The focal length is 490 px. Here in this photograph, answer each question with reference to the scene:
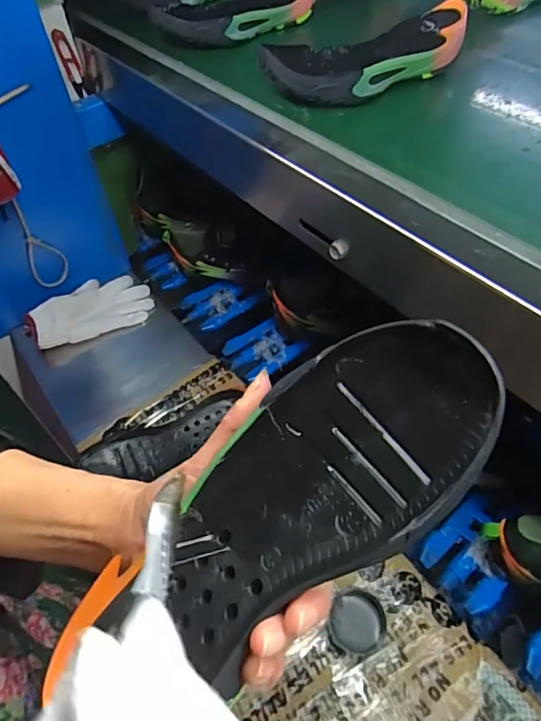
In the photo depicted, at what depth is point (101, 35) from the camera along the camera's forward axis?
2.064ft

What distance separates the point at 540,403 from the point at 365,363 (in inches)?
21.84

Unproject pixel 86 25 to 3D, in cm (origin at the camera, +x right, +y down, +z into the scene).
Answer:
(-26.6, -48.4, 66.4)

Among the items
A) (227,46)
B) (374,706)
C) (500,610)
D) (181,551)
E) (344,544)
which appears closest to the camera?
(344,544)

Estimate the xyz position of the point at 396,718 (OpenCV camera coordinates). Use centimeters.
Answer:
(12.2, 34.4, 49.7)

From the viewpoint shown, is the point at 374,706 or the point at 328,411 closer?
the point at 328,411

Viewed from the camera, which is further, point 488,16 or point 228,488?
point 488,16

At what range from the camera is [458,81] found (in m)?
0.536

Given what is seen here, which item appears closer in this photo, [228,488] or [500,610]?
[228,488]

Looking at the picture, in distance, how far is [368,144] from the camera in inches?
17.14

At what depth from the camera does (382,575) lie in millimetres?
565

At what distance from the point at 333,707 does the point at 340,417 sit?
0.407 meters

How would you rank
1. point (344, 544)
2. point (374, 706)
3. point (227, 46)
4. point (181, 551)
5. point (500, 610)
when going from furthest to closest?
point (500, 610) > point (227, 46) > point (374, 706) > point (181, 551) > point (344, 544)

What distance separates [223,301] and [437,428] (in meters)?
0.703

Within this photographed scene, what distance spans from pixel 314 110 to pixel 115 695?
0.487m

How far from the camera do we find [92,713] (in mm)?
155

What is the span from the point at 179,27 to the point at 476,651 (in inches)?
30.68

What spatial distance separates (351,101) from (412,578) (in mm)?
519

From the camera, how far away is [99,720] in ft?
0.507

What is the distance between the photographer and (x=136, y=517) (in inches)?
11.38

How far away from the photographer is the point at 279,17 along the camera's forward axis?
0.606m

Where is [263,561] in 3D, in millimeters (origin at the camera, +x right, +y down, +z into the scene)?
(-3, 94, 236)

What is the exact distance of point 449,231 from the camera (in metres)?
0.345
